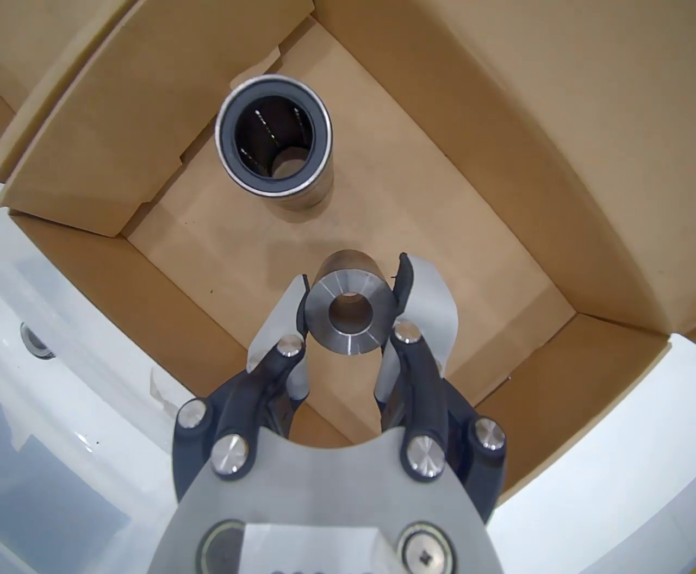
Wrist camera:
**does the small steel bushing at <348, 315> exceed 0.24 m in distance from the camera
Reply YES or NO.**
NO.

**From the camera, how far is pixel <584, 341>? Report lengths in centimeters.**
About 16.7 cm.

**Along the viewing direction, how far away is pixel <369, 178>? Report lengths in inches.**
About 6.8 in.

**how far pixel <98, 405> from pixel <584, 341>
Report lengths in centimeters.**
About 38.4 cm.

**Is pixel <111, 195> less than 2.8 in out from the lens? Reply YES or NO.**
NO.

